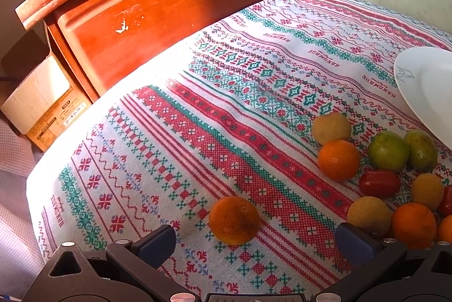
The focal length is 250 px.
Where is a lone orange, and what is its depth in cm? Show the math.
Position in the image: (234, 220)
Edges: (222, 198), (246, 242)
Size in pixels = √((246 − 222)² + (242 − 198)²) = 50 px
Physical size ≈ 3.0 cm
Depth = focal length × physical size ÷ size in pixels = 250 × 3.0 ÷ 50 = 15.0 cm
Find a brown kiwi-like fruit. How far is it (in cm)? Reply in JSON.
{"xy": [369, 214], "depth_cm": 13.6}
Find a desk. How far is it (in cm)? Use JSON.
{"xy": [156, 150], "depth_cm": 20.3}
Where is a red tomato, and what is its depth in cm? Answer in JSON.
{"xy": [379, 183], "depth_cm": 15.1}
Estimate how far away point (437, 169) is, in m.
0.163
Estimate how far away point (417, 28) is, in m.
0.278
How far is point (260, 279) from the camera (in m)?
0.139
